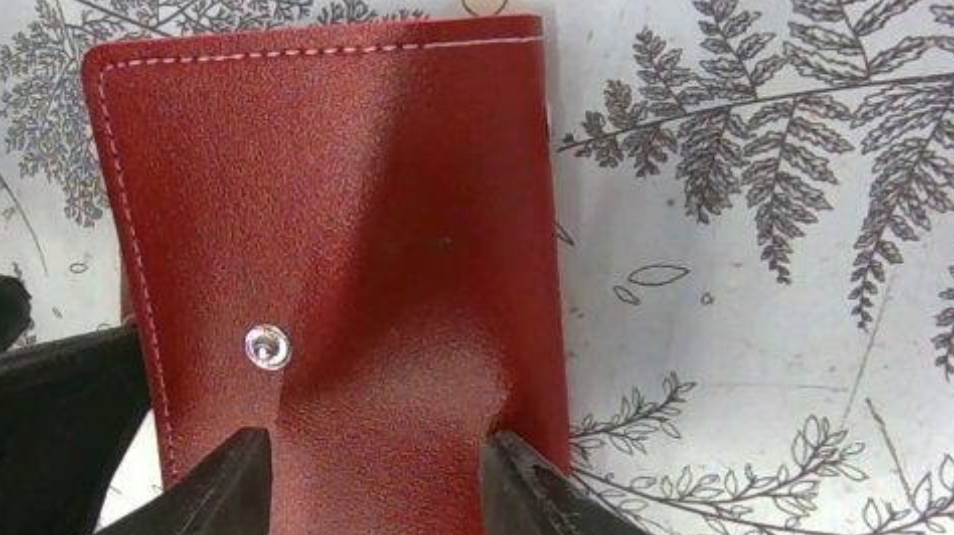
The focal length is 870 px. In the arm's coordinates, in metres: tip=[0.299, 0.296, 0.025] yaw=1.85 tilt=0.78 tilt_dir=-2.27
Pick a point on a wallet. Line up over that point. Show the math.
Wallet: pixel (327, 153)
Spot straight below the gripper: (394, 440)
Error right in the picture ~ -0.006 m
Error up in the picture ~ 0.051 m
Picture right, in the arm's axes = (cos(yaw), sin(yaw)) = (cos(1.85), sin(1.85)) = (-0.276, 0.961)
Picture up, in the arm's axes = (-sin(yaw), cos(yaw)) = (-0.961, -0.276)
Move = error right * picture right + error up * picture up = -0.006 * (-0.276, 0.961) + 0.051 * (-0.961, -0.276) = (-0.047, -0.020) m
Target = tip + move = (0.299, 0.296) + (-0.047, -0.020) = (0.252, 0.276) m
Distance to move = sqrt((-0.047)**2 + (-0.020)**2) = 0.051 m
Already lined up (within 0.02 m)? 0.051 >= 0.02, so no
